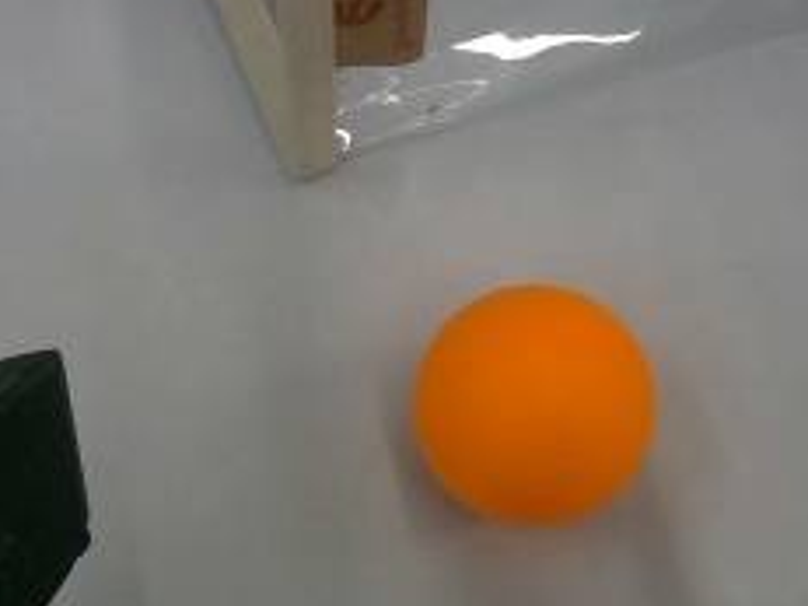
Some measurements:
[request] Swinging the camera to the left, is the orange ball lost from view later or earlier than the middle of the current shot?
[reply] earlier
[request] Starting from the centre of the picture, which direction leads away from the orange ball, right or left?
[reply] left
